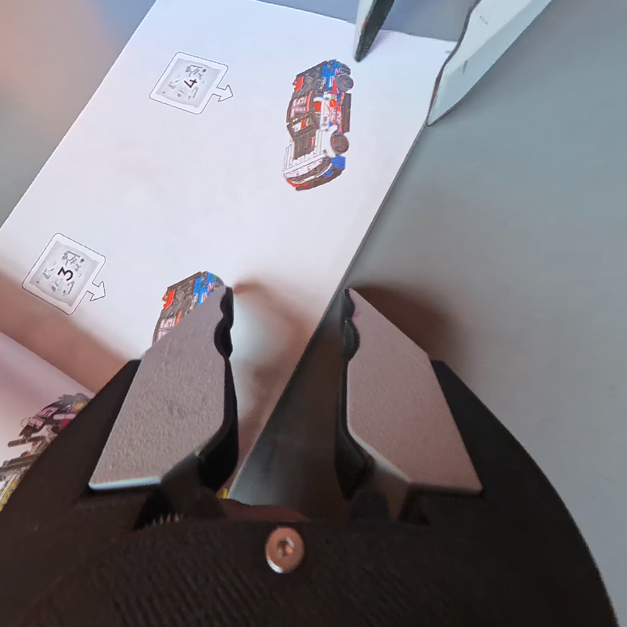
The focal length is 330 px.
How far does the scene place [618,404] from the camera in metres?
0.138

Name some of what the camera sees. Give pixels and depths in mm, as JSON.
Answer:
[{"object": "grey table", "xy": [531, 269], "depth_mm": 154}, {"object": "open instruction booklet", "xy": [194, 184], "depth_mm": 177}]

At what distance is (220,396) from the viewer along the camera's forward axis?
0.258 ft

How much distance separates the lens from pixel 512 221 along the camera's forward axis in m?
0.160

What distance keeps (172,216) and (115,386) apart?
0.121m

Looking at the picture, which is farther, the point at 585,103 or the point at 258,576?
the point at 585,103

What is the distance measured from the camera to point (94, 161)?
0.616ft

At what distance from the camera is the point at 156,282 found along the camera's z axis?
0.164 meters

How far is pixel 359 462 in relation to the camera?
0.070 metres

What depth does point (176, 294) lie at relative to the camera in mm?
162

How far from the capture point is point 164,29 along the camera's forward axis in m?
0.209

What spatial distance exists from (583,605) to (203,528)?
0.057 meters

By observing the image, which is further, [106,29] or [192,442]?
[106,29]

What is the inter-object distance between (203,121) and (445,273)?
15.7 cm

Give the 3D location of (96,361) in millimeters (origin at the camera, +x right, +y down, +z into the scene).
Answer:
(-110, 25, 156)

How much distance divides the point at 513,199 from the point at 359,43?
0.111 metres

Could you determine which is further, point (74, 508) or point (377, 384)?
point (377, 384)

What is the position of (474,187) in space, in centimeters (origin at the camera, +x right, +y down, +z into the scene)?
(7.6, -5.9, 16.5)
